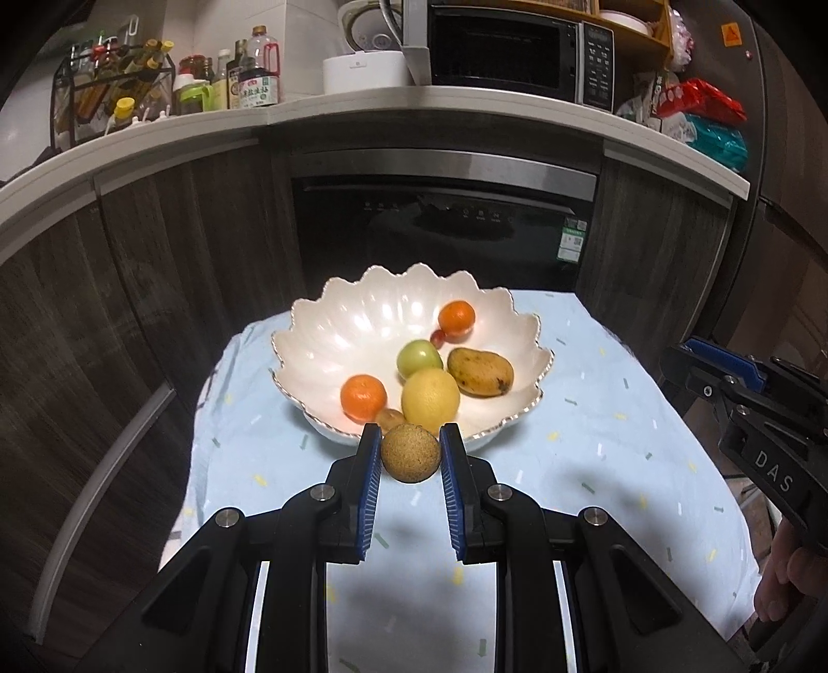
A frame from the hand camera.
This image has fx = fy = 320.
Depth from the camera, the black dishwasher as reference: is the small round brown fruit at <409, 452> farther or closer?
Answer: closer
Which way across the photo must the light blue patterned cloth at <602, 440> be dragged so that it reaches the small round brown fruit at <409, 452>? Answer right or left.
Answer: left
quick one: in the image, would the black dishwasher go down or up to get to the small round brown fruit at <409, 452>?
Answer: down
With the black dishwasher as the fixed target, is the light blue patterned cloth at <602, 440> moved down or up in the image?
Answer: up
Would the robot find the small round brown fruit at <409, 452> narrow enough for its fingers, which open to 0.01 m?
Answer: no
